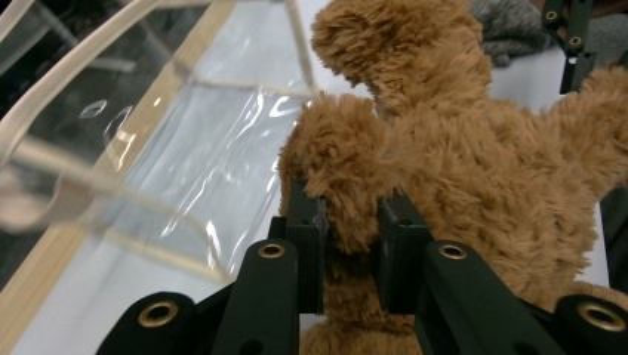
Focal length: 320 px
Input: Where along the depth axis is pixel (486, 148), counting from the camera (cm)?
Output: 15.2 cm
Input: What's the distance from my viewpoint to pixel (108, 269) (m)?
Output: 0.347 m
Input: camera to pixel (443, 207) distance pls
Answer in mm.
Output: 127 mm
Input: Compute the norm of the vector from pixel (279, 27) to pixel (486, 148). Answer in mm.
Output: 431 mm
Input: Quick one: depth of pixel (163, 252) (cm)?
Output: 34.4 cm
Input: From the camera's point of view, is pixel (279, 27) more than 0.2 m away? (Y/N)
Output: Y
